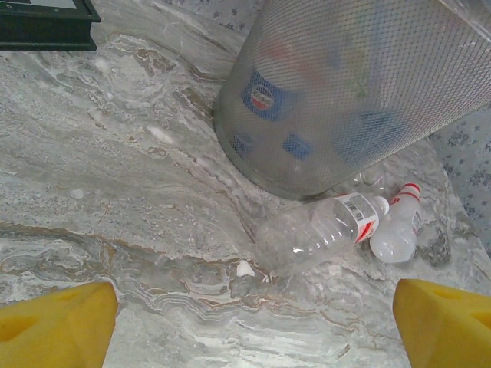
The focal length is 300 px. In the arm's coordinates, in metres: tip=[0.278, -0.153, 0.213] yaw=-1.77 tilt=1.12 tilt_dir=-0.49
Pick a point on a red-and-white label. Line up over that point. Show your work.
Red-and-white label: at (364, 212)
Going straight down, the gripper lands at: (125, 350)
Error right in the picture ≈ 0.232 m
Error up in the picture ≈ 0.155 m
Picture right, in the arm's axes = (cos(yaw), sin(yaw)) = (cos(-1.77), sin(-1.77)) = (-0.198, -0.980)
Picture up, in the arm's axes = (-sin(yaw), cos(yaw)) = (0.980, -0.198)
Move = error right × picture right + error up × picture up = 0.232 × (-0.198, -0.980) + 0.155 × (0.980, -0.198) = (0.106, -0.258) m
New position = tip + move = (0.278, -0.153) + (0.106, -0.258) = (0.384, -0.411) m
Length of the move = √(0.106² + (-0.258)²) = 0.279 m
Already lined up (within 0.02 m)? 0.279 ≥ 0.02, so no
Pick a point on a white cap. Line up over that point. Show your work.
White cap: at (384, 203)
Going straight down, the gripper lands at: (125, 350)
Error right in the picture ≈ 0.306 m
Error up in the picture ≈ 0.199 m
Picture right, in the arm's axes = (cos(yaw), sin(yaw)) = (cos(-1.77), sin(-1.77)) = (-0.198, -0.980)
Picture up, in the arm's axes = (-sin(yaw), cos(yaw)) = (0.980, -0.198)
Move = error right × picture right + error up × picture up = 0.306 × (-0.198, -0.980) + 0.199 × (0.980, -0.198) = (0.134, -0.339) m
New position = tip + move = (0.278, -0.153) + (0.134, -0.339) = (0.412, -0.492) m
Length of the move = √(0.134² + (-0.339)²) = 0.365 m
Already lined up (within 0.02 m)? 0.365 ≥ 0.02, so no
